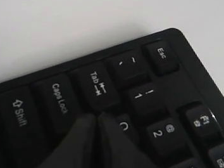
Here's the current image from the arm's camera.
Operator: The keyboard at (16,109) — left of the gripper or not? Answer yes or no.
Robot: Yes.
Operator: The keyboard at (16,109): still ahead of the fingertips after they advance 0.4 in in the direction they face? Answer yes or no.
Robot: Yes.
